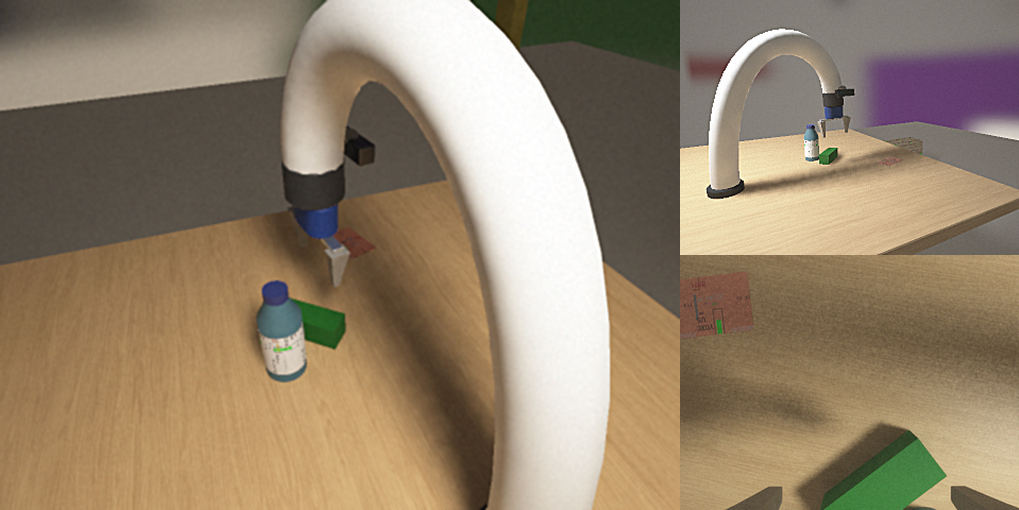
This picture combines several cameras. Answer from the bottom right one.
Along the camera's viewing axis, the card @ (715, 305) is 237 mm out.
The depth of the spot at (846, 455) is 235 mm.
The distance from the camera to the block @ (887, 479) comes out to 199 mm.
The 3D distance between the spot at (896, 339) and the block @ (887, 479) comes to 119 mm.
